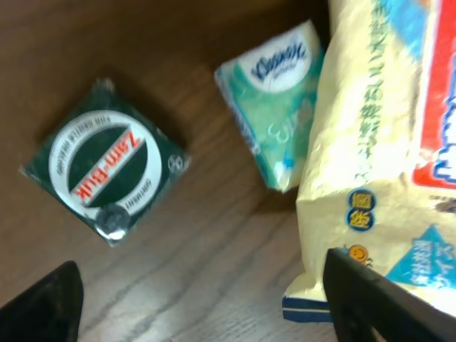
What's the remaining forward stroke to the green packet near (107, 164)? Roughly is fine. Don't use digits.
seven centimetres
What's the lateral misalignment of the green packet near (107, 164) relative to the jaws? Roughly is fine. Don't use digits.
left four centimetres
